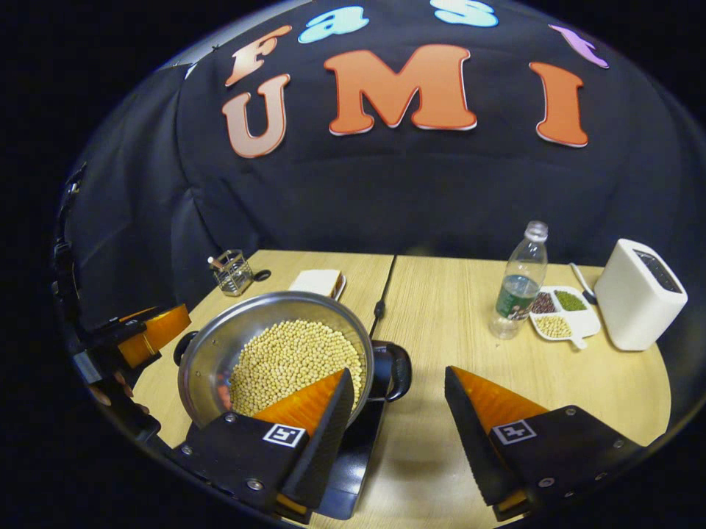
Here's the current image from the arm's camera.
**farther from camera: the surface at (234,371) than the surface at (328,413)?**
yes

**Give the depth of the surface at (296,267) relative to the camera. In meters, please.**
0.504 m

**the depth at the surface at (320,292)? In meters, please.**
0.387 m

